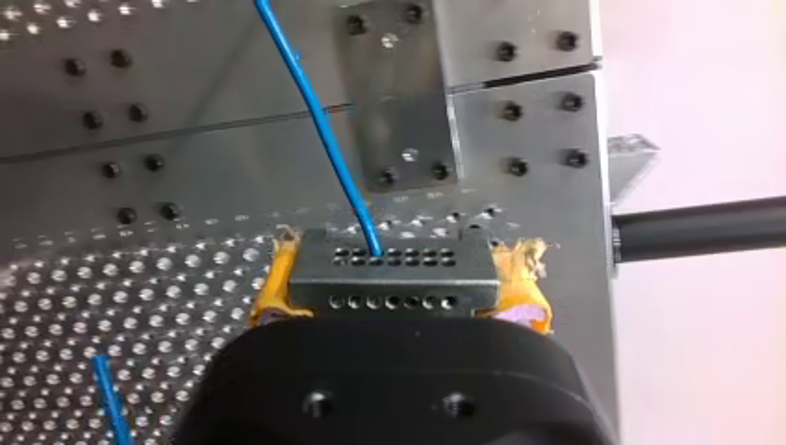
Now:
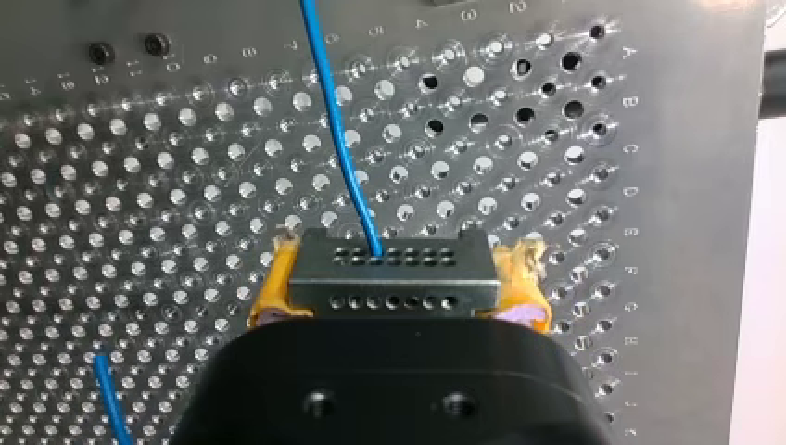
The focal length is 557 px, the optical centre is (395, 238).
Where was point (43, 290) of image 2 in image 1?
[65, 389]
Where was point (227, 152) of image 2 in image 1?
[222, 287]
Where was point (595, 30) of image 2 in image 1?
[491, 211]
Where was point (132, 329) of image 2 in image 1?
[138, 420]
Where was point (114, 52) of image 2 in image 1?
[136, 215]
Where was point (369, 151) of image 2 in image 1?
hidden
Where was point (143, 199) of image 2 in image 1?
[154, 320]
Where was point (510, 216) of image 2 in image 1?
hidden
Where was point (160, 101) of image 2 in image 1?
[171, 249]
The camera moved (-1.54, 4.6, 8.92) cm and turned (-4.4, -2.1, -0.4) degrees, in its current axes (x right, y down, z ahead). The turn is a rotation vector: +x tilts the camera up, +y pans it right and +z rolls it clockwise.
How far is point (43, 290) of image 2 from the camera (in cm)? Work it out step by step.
In image 1: (65, 389)
Lens distortion: small
With the camera's turn undone = (65, 389) rotated by (4.4, 2.1, 0.4) degrees = (96, 339)
Parallax in x = 96 − 43 = 53 px
Pixels from centre = 96 − 395 = -299 px
Depth = (focal length × move right − pixels from centre × move ahead) / parallax = (557 × (-1.54) − (-299) × 8.92) / 53 = (-857.78 − (-2667.08)) / 53 = 1809.3 / 53 = 34.1 cm
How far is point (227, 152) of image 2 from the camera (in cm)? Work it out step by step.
In image 1: (222, 287)
Lens distortion: small
With the camera's turn undone = (222, 287) rotated by (4.4, 2.1, 0.4) degrees = (245, 243)
Parallax in y = 243 − 152 = 91 px
Pixels from centre = 243 − 238 = 5 px
Depth = (focal length × move down − pixels from centre × move ahead) / parallax = (557 × 4.6 − 5 × 8.92) / 91 = (2562.2 − 44.6) / 91 = 2517.6 / 91 = 27.7 cm
